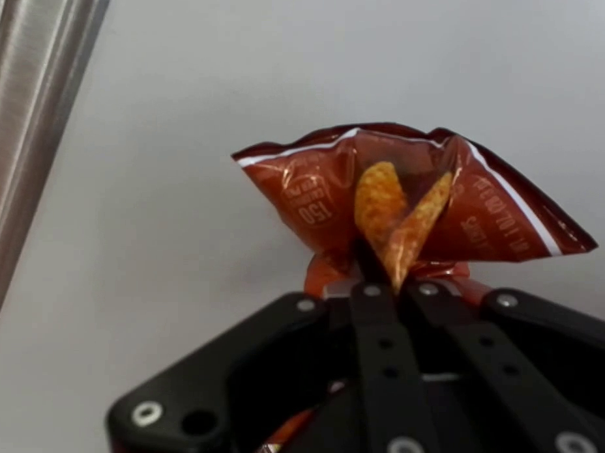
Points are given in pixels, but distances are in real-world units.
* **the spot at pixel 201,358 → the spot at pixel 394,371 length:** 3.9 centimeters.
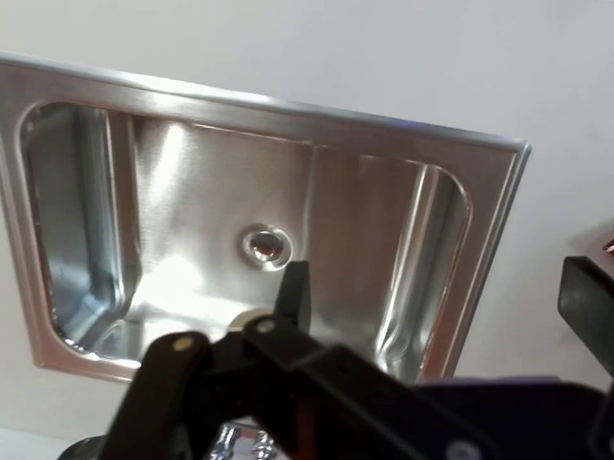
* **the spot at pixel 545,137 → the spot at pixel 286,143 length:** 25.3 centimeters.
